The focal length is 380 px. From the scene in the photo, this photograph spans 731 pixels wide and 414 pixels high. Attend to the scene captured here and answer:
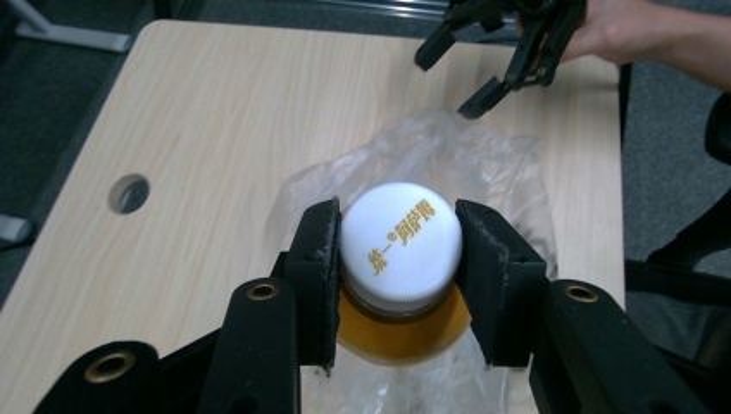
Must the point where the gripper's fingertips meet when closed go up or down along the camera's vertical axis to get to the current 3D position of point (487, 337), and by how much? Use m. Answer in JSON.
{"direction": "down", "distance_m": 0.020}

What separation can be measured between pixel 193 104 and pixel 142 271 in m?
0.206

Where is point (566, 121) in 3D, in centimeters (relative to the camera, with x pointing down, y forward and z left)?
(-9.1, 39.8, -21.5)

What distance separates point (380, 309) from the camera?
0.306ft

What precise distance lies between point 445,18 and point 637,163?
3.197 ft

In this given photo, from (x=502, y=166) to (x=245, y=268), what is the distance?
265mm

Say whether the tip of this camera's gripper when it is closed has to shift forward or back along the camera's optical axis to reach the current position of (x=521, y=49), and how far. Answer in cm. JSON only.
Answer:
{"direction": "forward", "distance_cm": 17.4}

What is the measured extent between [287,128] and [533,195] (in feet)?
0.891

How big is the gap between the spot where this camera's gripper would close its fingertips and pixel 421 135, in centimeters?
27.6

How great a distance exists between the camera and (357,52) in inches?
18.06

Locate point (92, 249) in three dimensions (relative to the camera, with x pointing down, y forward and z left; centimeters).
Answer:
(4.6, 40.1, 29.5)

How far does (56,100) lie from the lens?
1.381 meters

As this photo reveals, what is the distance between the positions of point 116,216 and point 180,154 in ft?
0.316

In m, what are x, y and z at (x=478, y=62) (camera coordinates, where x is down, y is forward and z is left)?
(-0.168, 0.436, -0.132)

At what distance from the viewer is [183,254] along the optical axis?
388 mm

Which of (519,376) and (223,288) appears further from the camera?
(223,288)

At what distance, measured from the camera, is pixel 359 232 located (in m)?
0.091

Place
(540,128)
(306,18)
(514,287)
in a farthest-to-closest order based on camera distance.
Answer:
1. (306,18)
2. (540,128)
3. (514,287)

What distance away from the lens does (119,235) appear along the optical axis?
1.324 feet

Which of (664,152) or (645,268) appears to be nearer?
(645,268)

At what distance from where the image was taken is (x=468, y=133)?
361 mm

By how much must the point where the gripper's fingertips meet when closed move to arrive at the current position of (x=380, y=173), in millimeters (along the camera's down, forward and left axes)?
(-39, 242, -4)

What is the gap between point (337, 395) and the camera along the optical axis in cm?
32.8

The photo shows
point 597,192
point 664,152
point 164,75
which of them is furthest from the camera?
point 664,152

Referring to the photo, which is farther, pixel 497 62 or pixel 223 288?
pixel 497 62

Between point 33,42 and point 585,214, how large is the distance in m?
2.035

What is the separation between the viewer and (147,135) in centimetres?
44.6
